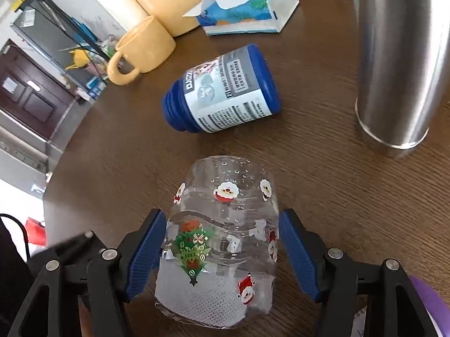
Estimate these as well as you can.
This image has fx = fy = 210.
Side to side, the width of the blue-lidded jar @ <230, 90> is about 5.7 centimeters.
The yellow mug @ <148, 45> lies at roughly 31.5 centimeters from the camera.
